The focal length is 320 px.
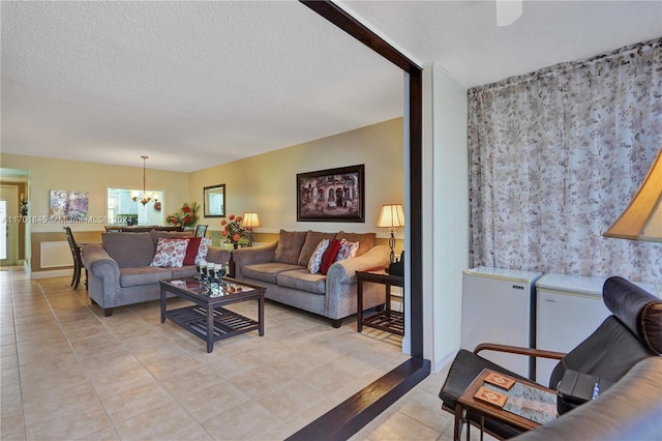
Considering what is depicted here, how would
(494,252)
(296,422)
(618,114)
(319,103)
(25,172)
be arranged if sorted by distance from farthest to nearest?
(25,172)
(319,103)
(494,252)
(618,114)
(296,422)

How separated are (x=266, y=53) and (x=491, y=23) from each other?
5.14ft

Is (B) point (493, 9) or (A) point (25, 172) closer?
(B) point (493, 9)

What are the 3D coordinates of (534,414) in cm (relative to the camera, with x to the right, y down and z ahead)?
(80, 76, 124)

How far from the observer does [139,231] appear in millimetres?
6387

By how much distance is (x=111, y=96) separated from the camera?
326 cm

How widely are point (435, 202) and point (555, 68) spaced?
146 centimetres

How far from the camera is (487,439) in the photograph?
177cm

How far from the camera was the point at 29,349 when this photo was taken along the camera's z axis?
2820 mm

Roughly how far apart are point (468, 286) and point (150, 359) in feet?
8.91

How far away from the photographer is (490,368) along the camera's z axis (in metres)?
1.73

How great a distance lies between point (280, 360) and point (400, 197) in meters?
2.28

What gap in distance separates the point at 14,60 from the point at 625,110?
4.65 meters

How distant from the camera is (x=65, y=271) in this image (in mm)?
6645

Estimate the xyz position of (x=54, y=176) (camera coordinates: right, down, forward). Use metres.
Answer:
(-5.56, -0.88, 6.34)

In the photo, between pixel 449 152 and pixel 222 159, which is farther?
pixel 222 159

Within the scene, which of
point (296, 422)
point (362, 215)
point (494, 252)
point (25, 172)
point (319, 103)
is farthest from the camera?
point (25, 172)

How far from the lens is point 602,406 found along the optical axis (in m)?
0.61

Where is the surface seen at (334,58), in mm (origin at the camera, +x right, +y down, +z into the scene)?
(29, -1279, 2492)

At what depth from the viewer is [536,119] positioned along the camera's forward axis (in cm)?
265

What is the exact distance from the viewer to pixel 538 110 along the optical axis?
104 inches

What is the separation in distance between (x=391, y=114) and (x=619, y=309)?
298 centimetres

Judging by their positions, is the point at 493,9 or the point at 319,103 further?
the point at 319,103
